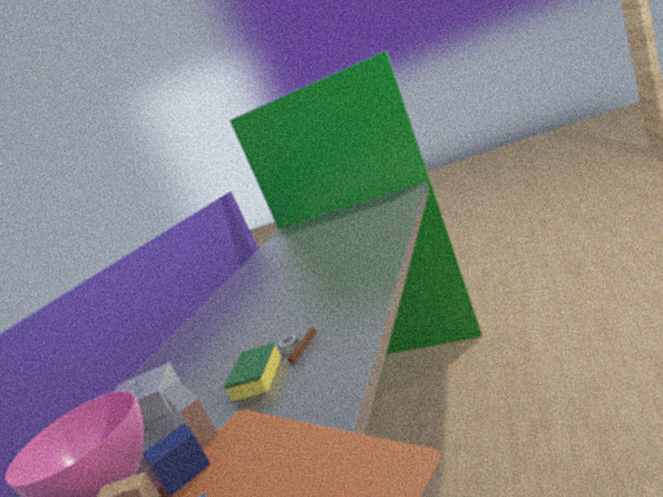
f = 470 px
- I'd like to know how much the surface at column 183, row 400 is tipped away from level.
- about 1 degree
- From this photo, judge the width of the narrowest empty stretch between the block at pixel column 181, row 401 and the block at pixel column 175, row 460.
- about 1.1 cm
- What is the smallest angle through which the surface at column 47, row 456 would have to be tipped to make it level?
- about 73 degrees
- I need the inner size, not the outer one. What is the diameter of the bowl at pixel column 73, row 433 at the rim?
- about 16.5 cm
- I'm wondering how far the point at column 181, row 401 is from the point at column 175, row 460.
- about 8.8 cm
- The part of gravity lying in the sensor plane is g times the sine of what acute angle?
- about 74 degrees
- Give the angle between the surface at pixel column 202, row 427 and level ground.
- about 90 degrees
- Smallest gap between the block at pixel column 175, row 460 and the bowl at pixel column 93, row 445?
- about 3.2 cm
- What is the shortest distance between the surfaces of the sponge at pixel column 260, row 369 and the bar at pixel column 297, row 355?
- about 2.2 cm
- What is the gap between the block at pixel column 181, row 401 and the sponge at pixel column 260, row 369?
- about 4.7 cm
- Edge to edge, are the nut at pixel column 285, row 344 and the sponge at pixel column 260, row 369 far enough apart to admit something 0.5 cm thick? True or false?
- true
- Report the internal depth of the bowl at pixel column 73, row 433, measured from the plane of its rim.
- about 8.3 cm
